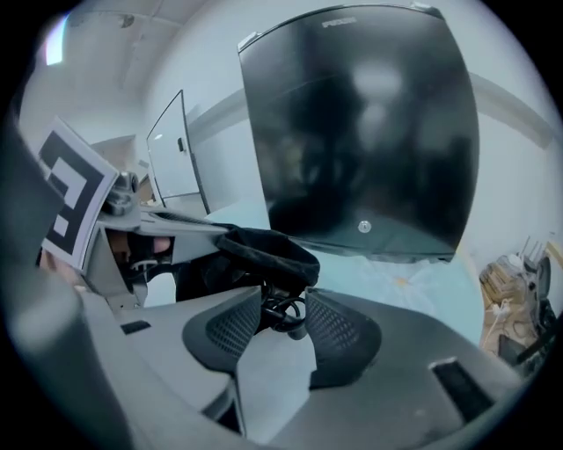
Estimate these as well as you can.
depth from camera for the point at (275, 149)
(in cm)
Answer: Roughly 22.3 cm
I'd like to know how much farther the point at (256, 155) is than the point at (357, 146) from where the camera is. (in cm)
Answer: Roughly 9.2 cm
Need depth of the point at (336, 206) from the camera. (in cm)
Answer: Roughly 21.5 cm
Please tell me whether the point at (357, 143) or the point at (353, 192) is farther from the camera.
Answer: The point at (353, 192)
So how far away from us is the point at (384, 174) in this picture, in cm?
Answer: Roughly 15.7 cm
what is distance between the point at (256, 155) and the point at (357, 146)
(in cm)
Answer: Roughly 18.7 cm
